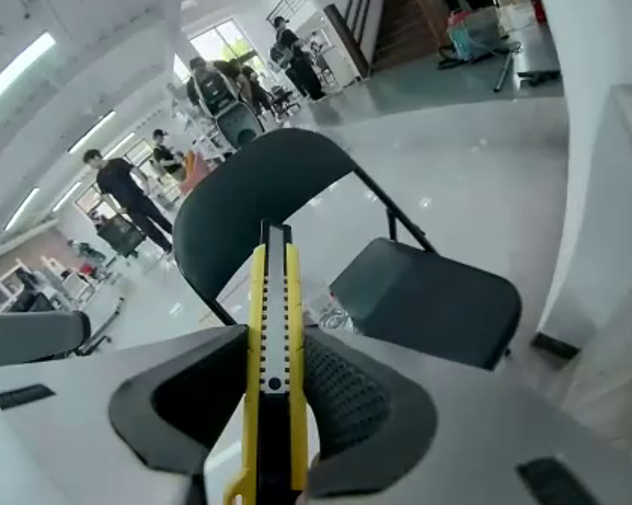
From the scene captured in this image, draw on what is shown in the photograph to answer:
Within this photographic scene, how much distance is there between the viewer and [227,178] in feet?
1.438

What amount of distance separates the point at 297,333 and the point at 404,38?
412.3 cm

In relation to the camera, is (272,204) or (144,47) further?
(144,47)

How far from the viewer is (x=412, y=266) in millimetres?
518

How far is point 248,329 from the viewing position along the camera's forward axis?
0.106m

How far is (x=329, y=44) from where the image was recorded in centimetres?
283.4

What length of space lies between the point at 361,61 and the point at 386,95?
1.678 metres

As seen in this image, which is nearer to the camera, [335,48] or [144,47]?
[144,47]

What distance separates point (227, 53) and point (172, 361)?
490.2 cm

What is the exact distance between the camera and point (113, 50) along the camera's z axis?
4.670ft

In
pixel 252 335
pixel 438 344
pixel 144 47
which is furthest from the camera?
pixel 144 47

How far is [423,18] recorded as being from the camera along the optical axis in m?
2.117

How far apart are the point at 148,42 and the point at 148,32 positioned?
25.5 cm

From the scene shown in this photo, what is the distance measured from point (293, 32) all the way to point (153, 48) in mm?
2343

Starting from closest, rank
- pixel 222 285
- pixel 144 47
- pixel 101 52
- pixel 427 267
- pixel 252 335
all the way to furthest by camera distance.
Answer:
pixel 252 335 → pixel 222 285 → pixel 427 267 → pixel 101 52 → pixel 144 47

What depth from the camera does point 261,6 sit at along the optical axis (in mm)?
2643

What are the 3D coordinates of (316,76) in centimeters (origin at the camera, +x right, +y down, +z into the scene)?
(10.0, -308.4, 329.2)

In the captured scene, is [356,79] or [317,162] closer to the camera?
[317,162]

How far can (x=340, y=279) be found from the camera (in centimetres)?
60.6

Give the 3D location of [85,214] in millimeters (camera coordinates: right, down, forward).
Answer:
(-4514, -560, 3079)

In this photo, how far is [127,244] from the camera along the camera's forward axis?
2.955 meters

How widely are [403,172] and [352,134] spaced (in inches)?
31.17

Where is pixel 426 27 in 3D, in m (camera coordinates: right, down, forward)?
(1.686, -2.958, 2.125)
